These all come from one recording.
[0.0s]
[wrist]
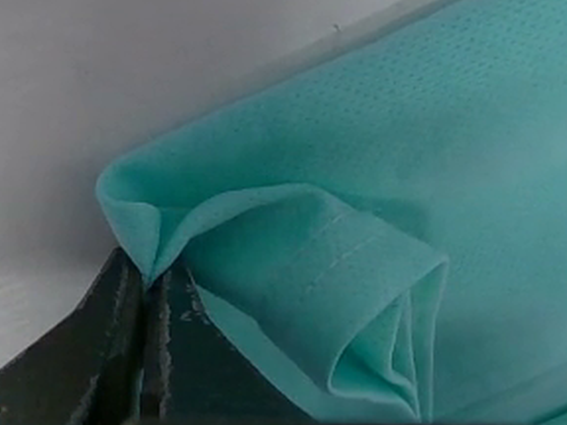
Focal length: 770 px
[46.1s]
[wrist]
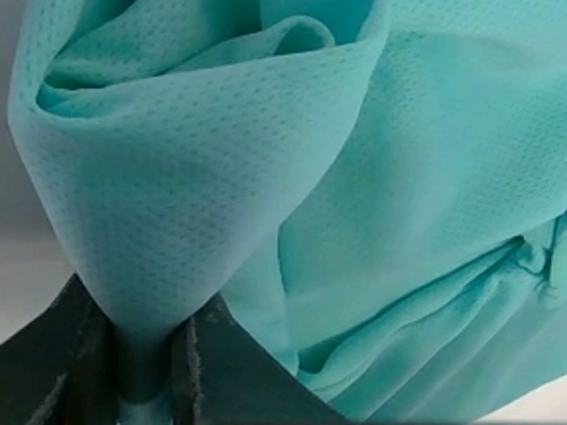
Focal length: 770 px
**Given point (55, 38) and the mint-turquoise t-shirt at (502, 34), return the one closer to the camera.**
Point (55, 38)

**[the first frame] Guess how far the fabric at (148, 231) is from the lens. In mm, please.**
136mm

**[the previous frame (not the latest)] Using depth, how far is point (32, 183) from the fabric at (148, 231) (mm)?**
22mm

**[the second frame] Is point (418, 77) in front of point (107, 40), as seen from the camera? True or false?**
False

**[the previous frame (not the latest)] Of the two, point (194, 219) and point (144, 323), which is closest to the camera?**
Point (144, 323)

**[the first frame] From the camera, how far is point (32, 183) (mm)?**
132mm

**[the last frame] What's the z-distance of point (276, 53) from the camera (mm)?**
117mm

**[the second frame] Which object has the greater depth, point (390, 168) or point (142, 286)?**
Point (390, 168)

